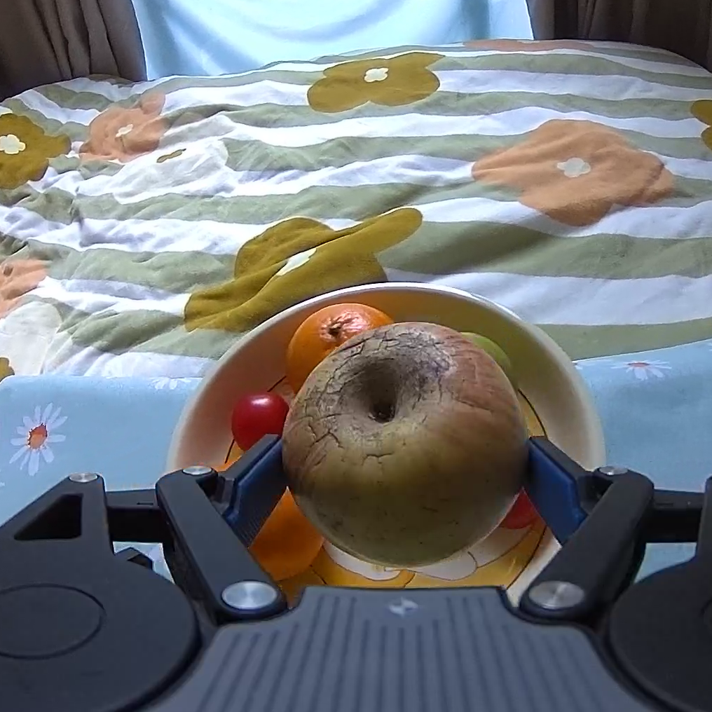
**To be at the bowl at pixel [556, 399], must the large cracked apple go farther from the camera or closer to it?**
Farther.

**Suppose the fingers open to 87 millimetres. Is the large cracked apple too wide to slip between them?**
No.

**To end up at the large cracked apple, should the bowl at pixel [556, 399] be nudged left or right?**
Left.

